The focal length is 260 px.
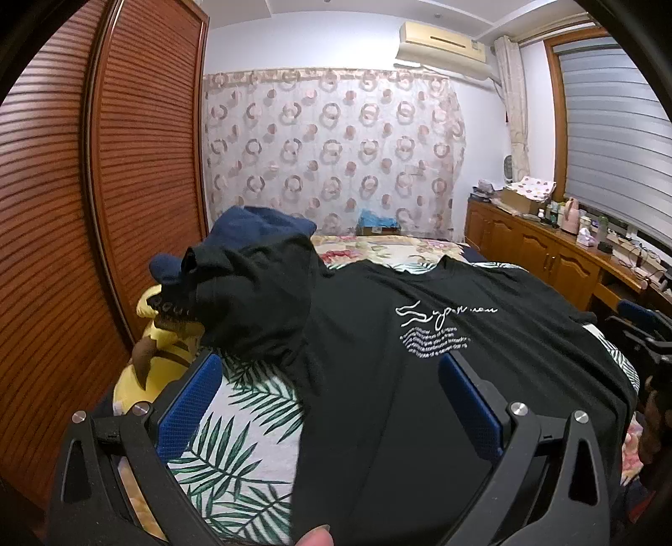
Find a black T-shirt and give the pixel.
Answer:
(420, 378)

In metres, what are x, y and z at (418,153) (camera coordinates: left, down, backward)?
(-0.708, -1.031, -1.822)

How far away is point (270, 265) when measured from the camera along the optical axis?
0.31 meters

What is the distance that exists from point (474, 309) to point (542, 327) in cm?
12.3

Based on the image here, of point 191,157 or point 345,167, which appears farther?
point 345,167

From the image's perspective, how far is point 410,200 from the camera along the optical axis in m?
2.00

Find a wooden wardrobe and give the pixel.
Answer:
[105, 189]

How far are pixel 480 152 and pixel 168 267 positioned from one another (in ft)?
7.82

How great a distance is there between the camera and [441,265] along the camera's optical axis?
0.49 meters

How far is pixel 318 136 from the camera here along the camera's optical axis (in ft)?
5.89

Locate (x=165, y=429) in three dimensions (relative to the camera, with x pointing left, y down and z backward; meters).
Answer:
(0.052, 0.046, -0.060)

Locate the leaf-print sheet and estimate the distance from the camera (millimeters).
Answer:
[235, 441], 188 millimeters

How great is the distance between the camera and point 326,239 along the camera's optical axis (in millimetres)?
1472

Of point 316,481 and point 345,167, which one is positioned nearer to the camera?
point 316,481

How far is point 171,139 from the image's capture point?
2.630 ft

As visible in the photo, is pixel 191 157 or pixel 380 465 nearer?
pixel 380 465

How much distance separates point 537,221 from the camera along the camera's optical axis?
1.29m

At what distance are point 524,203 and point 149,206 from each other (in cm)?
207.0

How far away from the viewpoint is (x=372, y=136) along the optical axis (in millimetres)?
1790

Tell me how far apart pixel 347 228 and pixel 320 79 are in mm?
1275

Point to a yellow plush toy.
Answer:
(160, 353)
